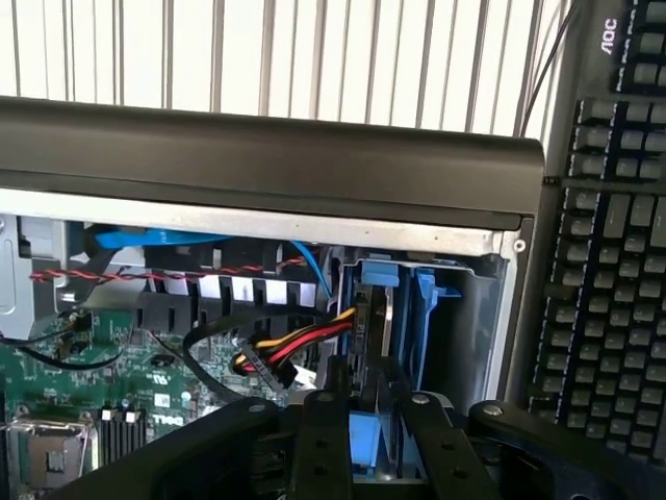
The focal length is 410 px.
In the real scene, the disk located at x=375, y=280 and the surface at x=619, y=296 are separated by 235 mm, point to point.
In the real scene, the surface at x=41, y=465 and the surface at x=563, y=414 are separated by 455 mm, point to point.
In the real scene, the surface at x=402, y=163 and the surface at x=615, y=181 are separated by 225 mm, point to point.
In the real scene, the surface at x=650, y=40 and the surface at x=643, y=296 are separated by 181 mm, point to point.
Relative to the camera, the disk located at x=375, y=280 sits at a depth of 180 mm.
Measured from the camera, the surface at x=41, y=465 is 366 mm away.
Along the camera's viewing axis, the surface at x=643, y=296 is 309 mm out.
